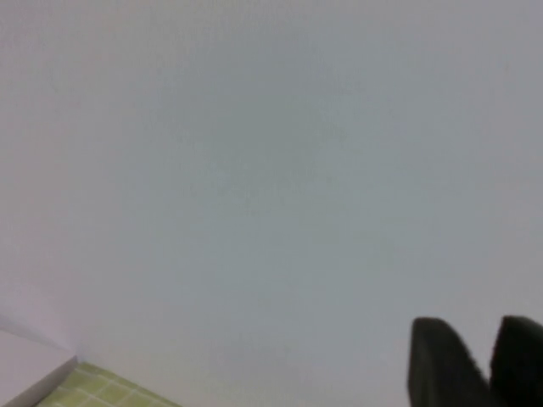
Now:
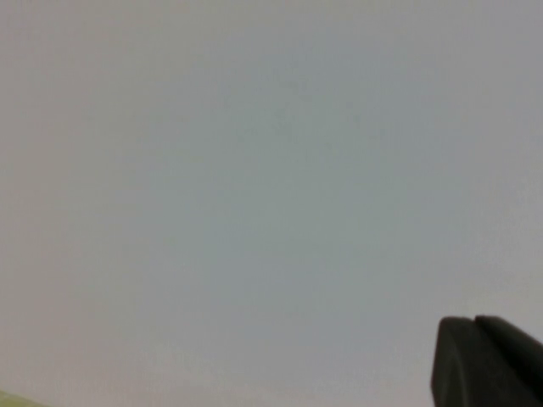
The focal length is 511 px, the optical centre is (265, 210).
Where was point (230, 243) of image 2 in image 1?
hidden
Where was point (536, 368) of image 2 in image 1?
on the gripper
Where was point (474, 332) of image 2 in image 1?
on the gripper
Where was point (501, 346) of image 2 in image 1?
on the gripper
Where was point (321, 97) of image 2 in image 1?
out of view
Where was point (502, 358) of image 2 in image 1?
on the gripper
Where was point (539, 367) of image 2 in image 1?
on the gripper
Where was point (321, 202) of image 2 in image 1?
out of view
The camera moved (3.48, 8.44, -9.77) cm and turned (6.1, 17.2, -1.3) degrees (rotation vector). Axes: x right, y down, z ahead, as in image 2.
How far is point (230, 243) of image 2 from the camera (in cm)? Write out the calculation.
Match in image 1: hidden, so can't triangulate
Estimated depth ≈ 37.6 cm
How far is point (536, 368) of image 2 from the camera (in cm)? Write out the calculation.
Match in image 1: it moves with the camera, so can't triangulate
Estimated depth ≈ 9.0 cm
